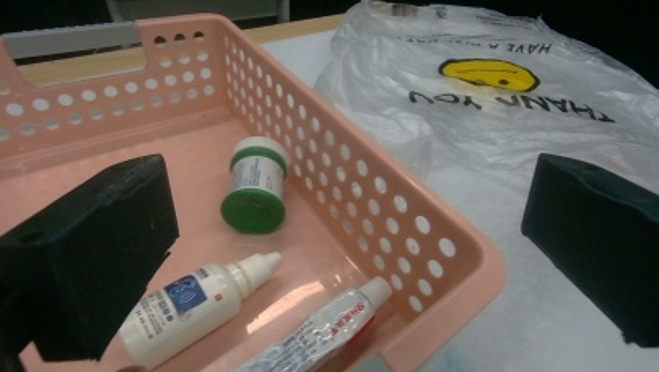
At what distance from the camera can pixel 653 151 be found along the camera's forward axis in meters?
0.339

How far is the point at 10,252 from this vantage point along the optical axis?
0.050 metres

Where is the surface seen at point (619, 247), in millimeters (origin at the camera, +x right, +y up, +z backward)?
(51, -11, -62)

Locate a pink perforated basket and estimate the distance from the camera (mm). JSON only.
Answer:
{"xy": [370, 189], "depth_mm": 186}

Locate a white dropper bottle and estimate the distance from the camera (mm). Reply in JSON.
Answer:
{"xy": [189, 307], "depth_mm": 162}

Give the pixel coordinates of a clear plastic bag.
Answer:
(510,99)

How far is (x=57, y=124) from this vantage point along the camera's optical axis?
0.264 m

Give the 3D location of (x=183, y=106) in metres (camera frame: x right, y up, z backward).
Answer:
(-0.128, 0.070, -0.308)

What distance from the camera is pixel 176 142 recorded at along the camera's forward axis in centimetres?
29.1

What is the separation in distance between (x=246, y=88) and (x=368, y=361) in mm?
231

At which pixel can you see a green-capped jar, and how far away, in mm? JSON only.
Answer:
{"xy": [256, 187], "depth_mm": 211}

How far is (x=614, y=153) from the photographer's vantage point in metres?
0.331

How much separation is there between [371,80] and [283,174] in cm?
18.0

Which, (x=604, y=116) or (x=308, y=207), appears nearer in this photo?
(x=308, y=207)

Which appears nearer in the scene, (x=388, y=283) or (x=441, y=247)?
(x=441, y=247)

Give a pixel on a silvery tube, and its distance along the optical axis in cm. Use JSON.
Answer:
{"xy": [313, 335], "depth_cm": 17.0}

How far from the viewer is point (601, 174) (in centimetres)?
7.1

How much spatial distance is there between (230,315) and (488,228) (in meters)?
0.185

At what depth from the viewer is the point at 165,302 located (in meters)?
0.160

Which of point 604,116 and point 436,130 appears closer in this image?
point 436,130

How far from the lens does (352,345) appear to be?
18.3 centimetres

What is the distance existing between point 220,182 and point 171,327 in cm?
12.6
